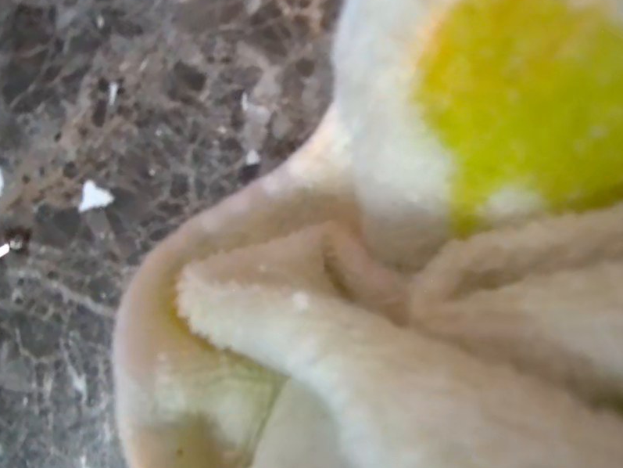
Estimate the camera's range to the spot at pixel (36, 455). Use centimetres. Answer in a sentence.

Seen from the camera, the spot at pixel (36, 455) lies at a depth of 12.8 cm.

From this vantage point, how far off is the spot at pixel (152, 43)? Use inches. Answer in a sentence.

The distance between the lens and the spot at pixel (152, 43) is 4.5 in.

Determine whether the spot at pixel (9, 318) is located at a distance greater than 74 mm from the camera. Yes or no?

yes

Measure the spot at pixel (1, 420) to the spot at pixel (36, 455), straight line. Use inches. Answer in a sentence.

The distance from the spot at pixel (1, 420) to the spot at pixel (36, 455) is 0.5 in.

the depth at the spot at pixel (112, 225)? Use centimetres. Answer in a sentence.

The camera sees the spot at pixel (112, 225) at a depth of 11.8 cm.

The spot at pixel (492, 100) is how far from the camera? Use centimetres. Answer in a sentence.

In this image, the depth of the spot at pixel (492, 100) is roughly 6.2 cm.

